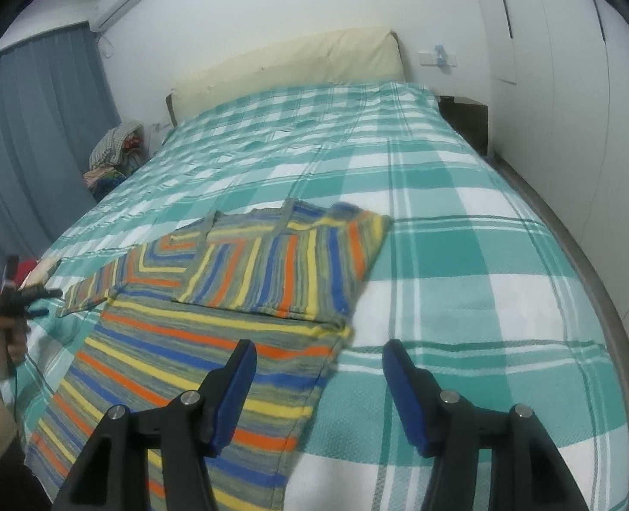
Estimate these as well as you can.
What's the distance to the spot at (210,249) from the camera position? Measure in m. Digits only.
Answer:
0.378
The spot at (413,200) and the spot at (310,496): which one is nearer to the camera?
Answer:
spot at (310,496)
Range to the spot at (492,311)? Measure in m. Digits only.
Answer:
0.190
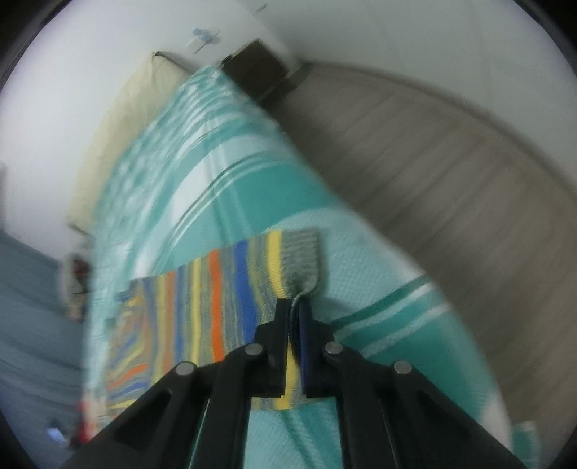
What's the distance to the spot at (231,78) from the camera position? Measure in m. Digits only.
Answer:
0.968
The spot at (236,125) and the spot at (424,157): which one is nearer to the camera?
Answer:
spot at (236,125)
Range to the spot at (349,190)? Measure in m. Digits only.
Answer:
0.689
